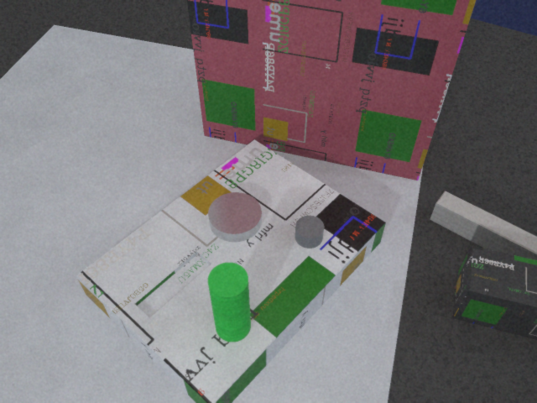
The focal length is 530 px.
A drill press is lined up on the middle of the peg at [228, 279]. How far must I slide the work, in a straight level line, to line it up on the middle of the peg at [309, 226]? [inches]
3.1 inches.

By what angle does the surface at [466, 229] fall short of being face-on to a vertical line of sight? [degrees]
90 deg.

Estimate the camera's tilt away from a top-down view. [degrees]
40 deg.

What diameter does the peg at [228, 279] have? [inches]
0.8 inches.

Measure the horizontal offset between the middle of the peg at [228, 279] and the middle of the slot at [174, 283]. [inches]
1.9 inches.

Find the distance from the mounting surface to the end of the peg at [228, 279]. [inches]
2.0 inches.

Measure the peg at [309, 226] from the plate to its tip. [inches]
0.4 inches.

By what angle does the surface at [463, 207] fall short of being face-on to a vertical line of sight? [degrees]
0 deg.

